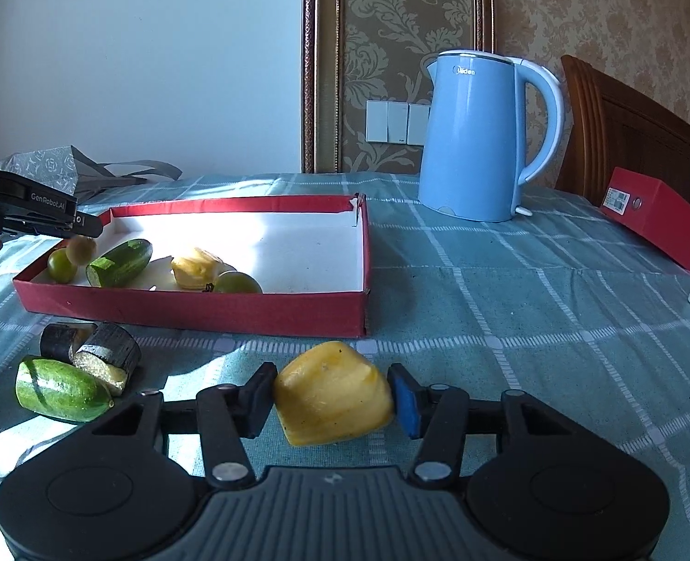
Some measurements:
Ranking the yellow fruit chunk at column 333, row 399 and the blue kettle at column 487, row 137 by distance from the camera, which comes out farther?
The blue kettle
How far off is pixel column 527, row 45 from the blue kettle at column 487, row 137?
52.5 centimeters
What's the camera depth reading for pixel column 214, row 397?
8.7 centimeters
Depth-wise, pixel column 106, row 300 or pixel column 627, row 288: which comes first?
Pixel column 106, row 300
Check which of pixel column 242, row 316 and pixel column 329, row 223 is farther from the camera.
Pixel column 329, row 223
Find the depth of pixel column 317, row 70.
59.6 centimeters
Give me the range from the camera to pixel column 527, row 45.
61.7 centimeters
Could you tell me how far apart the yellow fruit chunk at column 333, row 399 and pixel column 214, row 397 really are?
4.6 centimeters
